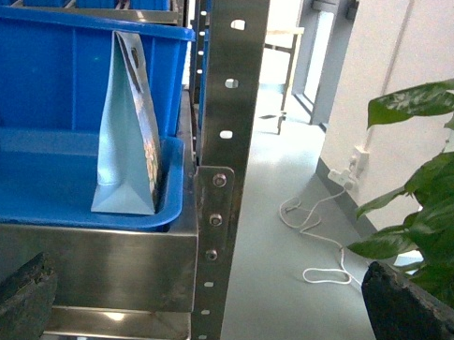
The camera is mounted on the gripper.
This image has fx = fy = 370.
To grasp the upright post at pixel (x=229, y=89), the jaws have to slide right.
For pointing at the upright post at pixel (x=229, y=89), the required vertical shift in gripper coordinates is down.
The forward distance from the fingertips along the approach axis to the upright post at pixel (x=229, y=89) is 26.7 centimetres.
